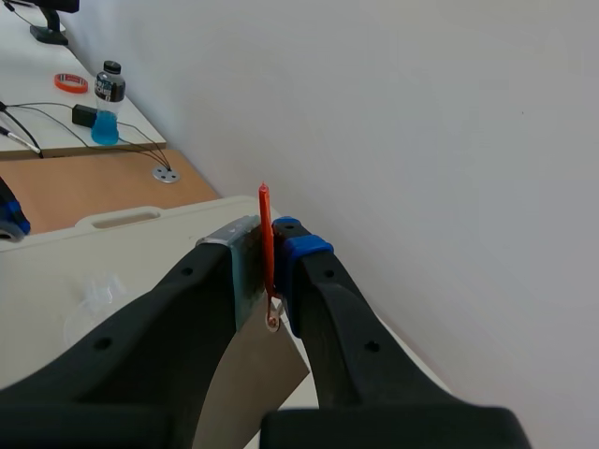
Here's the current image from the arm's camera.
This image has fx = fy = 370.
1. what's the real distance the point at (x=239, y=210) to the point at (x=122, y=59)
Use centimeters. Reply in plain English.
Measured in 3D, the distance from the point at (x=239, y=210) to the point at (x=122, y=59) is 91.5 centimeters.
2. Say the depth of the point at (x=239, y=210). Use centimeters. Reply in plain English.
The point at (x=239, y=210) lies at roughly 68.0 centimeters from the camera.
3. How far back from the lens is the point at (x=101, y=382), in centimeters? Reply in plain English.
The distance between the lens and the point at (x=101, y=382) is 5.5 centimeters.
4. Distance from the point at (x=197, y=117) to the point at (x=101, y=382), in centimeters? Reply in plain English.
Taking depth into account, the point at (x=101, y=382) and the point at (x=197, y=117) are 106.5 centimeters apart.
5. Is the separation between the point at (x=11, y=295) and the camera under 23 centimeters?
No.
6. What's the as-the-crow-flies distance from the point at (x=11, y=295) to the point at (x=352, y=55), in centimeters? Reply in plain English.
In the real scene, the point at (x=11, y=295) and the point at (x=352, y=55) are separated by 64.3 centimeters, point to point.
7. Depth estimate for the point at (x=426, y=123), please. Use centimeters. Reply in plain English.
The point at (x=426, y=123) has a depth from the camera of 63.0 centimeters.
